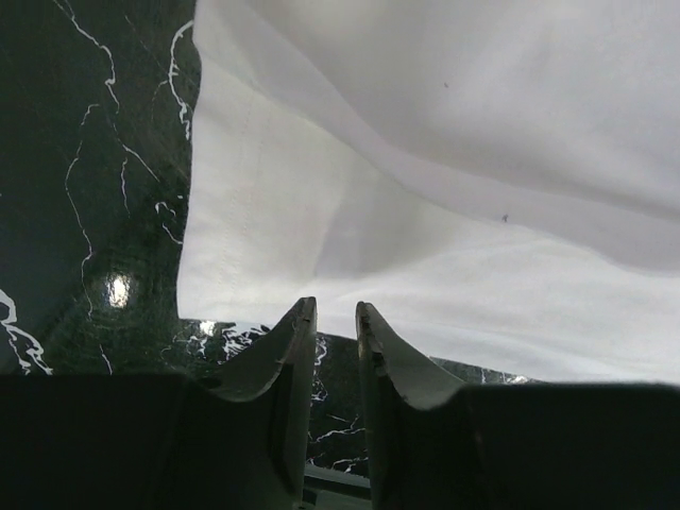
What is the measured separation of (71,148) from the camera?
6.03 inches

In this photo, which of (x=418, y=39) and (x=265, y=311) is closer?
(x=418, y=39)

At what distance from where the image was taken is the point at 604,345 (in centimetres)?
18.3

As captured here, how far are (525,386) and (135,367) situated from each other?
0.871 ft

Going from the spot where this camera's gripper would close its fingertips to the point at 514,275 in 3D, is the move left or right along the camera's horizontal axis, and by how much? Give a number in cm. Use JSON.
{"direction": "right", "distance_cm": 6.9}

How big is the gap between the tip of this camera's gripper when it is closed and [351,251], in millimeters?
27

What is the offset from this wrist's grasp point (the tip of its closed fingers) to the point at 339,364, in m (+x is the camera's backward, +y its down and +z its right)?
(-0.080, 0.039, 0.001)

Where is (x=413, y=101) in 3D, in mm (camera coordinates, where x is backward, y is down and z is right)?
(-126, -48, 22)

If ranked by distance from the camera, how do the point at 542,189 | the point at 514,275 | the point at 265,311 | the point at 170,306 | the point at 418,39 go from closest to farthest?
the point at 418,39
the point at 542,189
the point at 514,275
the point at 265,311
the point at 170,306

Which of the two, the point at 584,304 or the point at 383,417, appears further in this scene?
the point at 584,304

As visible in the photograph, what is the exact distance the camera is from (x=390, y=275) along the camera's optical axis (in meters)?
0.17

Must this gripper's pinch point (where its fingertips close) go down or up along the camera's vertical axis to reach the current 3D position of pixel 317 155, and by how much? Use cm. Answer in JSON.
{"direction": "up", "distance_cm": 5.4}

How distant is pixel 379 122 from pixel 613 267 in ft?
0.34

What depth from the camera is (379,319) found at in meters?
0.12

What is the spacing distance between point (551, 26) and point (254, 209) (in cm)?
10.8

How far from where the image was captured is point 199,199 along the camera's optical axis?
151 millimetres

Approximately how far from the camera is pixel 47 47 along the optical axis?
130 mm

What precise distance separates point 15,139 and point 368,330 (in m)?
0.15

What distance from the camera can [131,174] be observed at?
6.25 inches

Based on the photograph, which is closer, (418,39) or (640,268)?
(418,39)

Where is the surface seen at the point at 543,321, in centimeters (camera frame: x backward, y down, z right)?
(-17.6, 2.7, 8.6)

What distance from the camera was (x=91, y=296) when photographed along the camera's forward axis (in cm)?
21.1

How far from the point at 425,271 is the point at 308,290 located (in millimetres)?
49

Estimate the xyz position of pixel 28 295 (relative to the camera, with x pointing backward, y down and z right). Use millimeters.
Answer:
(-215, 19, -165)

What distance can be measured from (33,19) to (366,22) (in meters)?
0.10

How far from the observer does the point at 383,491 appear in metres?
0.08

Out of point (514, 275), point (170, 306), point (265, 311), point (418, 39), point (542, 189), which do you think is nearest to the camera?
point (418, 39)
